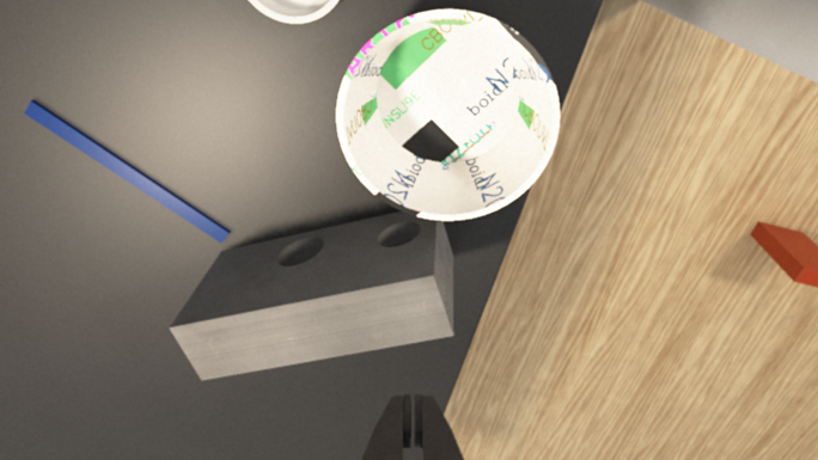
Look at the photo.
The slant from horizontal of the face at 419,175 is 72 deg.
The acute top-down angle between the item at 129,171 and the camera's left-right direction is 39 deg.
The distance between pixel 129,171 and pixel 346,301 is 0.200 metres.
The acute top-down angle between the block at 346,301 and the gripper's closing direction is 16 deg.
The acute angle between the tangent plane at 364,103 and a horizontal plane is 73 deg.
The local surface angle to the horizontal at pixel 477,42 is 0 deg.
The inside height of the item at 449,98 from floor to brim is 0.051 metres.
